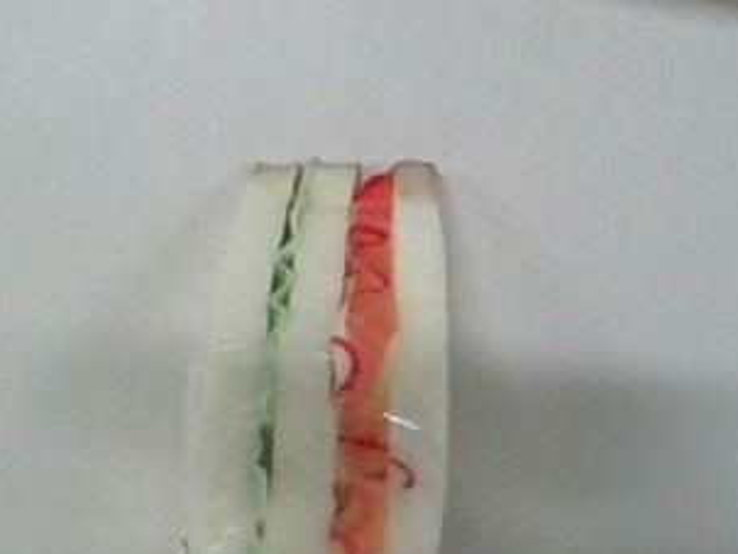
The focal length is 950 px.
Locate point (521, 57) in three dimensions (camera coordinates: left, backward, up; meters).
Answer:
(-0.038, -0.242, 0.054)

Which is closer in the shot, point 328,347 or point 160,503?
point 328,347

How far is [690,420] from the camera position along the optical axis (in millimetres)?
253

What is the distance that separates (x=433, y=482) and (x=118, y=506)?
4.06 inches

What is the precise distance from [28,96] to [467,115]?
0.355 ft

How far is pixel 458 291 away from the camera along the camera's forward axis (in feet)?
0.808

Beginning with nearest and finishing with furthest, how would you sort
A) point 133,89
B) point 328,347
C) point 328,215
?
1. point 328,347
2. point 328,215
3. point 133,89

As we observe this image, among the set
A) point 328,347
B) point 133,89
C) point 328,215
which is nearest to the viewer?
point 328,347

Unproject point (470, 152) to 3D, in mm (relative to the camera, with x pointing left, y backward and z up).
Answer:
(-26, -244, 31)

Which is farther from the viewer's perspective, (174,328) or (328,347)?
(174,328)

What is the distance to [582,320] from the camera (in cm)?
24.9

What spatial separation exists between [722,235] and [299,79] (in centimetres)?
11.6

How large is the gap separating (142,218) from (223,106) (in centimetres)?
3.5

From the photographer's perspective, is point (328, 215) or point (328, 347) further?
point (328, 215)

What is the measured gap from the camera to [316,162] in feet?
0.788

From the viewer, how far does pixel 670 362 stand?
251 mm

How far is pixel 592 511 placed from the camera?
0.254 meters

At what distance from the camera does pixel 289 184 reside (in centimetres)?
23.2

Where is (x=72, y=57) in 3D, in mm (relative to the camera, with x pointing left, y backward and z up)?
(72, -237, 53)

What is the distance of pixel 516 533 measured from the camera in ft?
0.833

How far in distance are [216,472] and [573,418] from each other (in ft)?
0.357

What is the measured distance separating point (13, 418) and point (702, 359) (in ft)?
0.598

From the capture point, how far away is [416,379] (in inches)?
7.42
